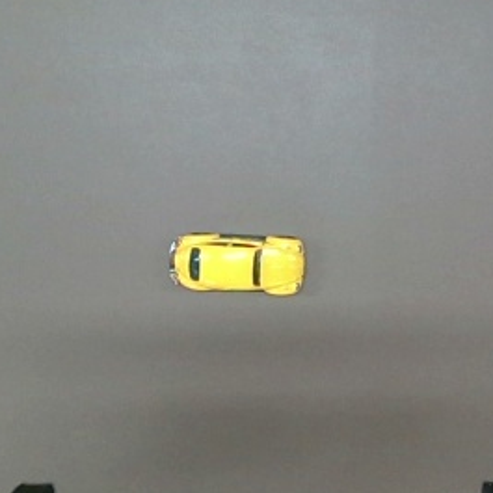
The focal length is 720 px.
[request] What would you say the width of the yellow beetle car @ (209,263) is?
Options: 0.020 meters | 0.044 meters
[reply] 0.044 meters
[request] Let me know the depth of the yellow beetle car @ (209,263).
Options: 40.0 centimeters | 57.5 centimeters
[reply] 57.5 centimeters
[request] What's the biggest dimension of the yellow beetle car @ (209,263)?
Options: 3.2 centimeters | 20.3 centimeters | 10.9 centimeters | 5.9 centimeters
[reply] 10.9 centimeters
